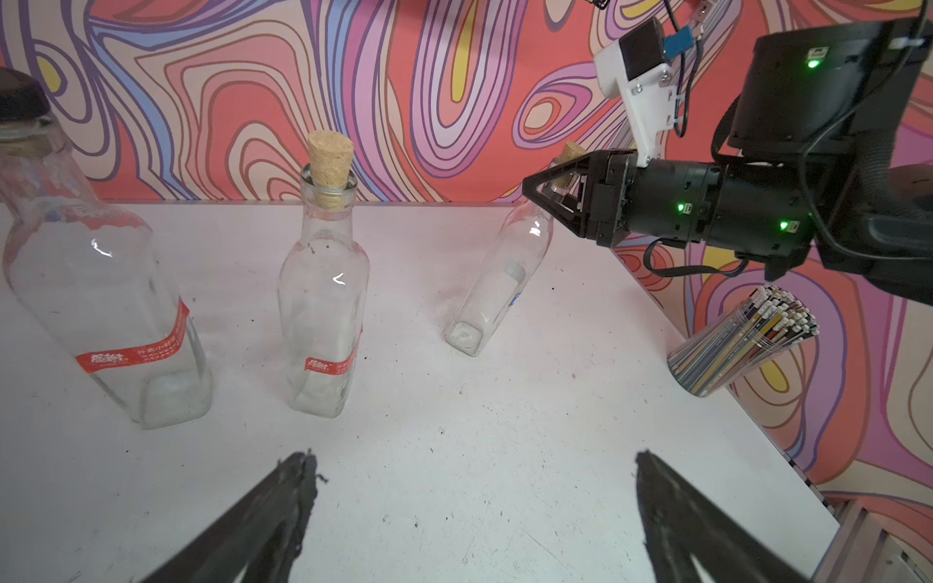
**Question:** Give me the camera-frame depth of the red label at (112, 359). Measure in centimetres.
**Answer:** About 21.3 cm.

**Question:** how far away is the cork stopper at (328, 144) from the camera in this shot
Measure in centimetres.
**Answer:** About 16.8 cm.

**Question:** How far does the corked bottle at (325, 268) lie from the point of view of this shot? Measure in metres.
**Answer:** About 0.210 m.

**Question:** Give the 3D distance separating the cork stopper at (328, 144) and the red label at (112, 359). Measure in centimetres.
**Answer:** About 20.2 cm.

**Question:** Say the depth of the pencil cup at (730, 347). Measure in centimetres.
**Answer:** About 49.4 cm.

